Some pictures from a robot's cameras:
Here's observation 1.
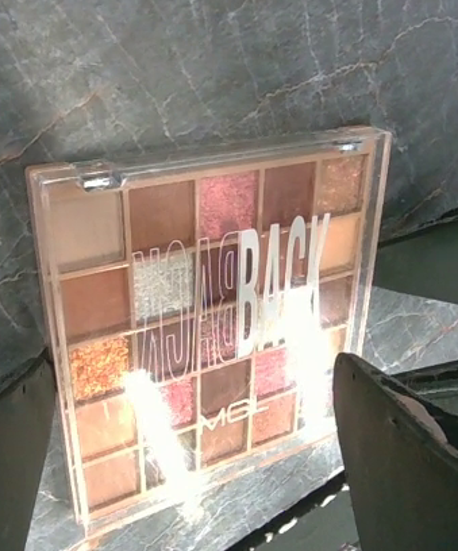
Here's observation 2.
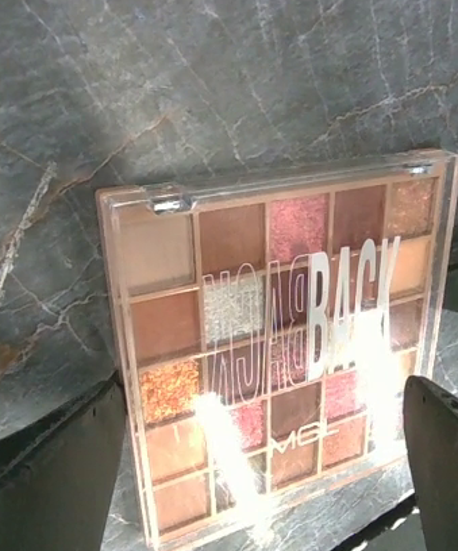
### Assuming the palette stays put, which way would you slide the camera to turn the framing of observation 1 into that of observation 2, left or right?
left

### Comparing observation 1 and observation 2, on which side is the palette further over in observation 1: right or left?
left

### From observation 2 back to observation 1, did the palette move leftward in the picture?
yes

